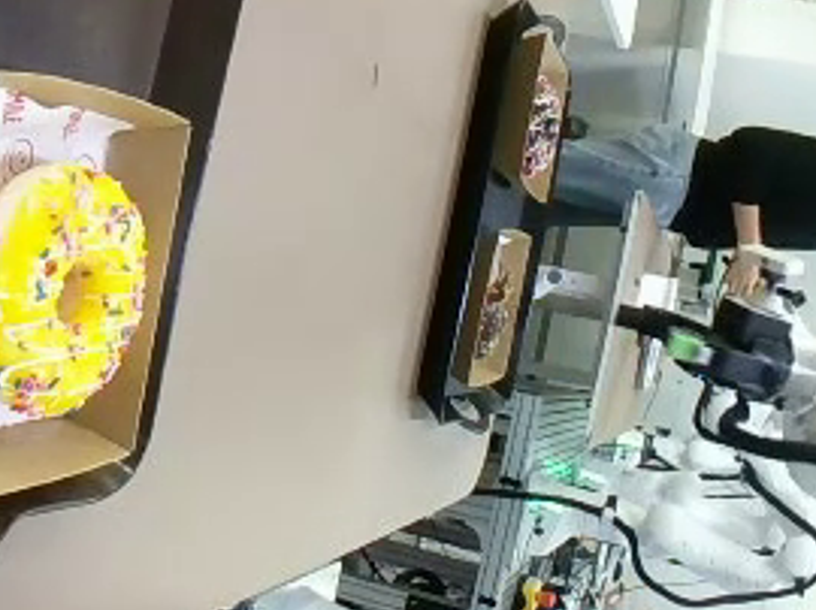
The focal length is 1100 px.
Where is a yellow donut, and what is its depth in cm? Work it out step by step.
Location: (55, 255)
Endpoints: (49, 164), (49, 415)
Size in the image = 415 - 164 = 251 px
True size ≈ 9.3 cm
Depth = focal length × true size / size in the image = 1100 × 9.3 / 251 = 40.8 cm
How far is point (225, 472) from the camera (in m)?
0.622
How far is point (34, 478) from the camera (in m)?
0.388
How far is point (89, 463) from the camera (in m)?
0.419
